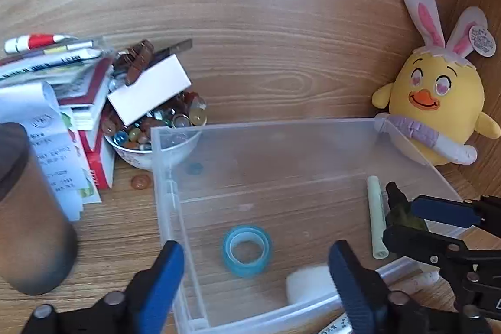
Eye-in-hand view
### the depth at the pale green tube? Use a full sentence.
The scene depth at the pale green tube is 27.1 cm.

### Depth comparison between the blue tape roll seen at column 244, row 232 and the yellow plush chick: which is farther? Use a full sentence.
Depth comparison of the blue tape roll seen at column 244, row 232 and the yellow plush chick: the farther is the yellow plush chick.

### Set the gripper width for the blue tape roll seen at column 244, row 232: how wide is it? Use a full sentence.
The span of the blue tape roll seen at column 244, row 232 from edge to edge is 3.9 cm.

